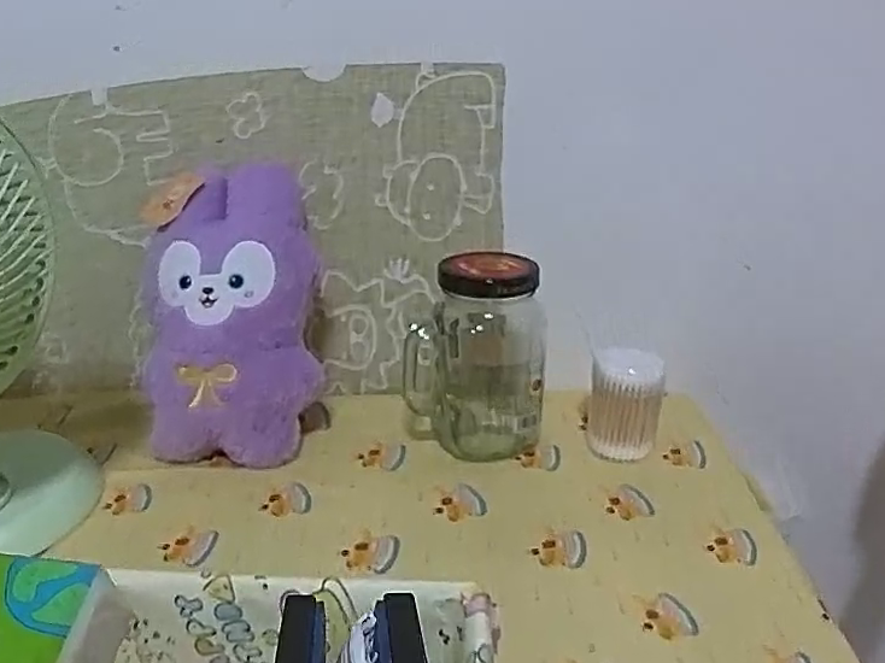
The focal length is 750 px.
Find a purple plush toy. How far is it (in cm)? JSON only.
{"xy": [233, 374], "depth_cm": 52.3}
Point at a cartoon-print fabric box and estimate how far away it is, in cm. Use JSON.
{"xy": [200, 635], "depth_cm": 29.9}
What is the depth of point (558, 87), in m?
0.52
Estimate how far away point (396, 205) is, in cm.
57.2
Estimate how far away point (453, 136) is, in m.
0.54
